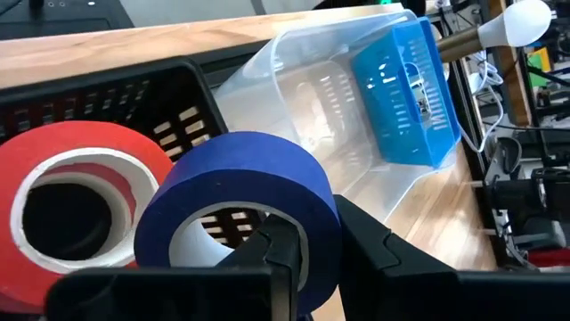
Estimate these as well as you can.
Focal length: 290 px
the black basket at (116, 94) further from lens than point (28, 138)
Yes
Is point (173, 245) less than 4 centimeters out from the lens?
No
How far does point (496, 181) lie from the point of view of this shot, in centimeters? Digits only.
56.5
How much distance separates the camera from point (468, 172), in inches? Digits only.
22.0
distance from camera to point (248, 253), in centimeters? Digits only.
6.4
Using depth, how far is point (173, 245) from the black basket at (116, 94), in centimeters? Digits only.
6.7
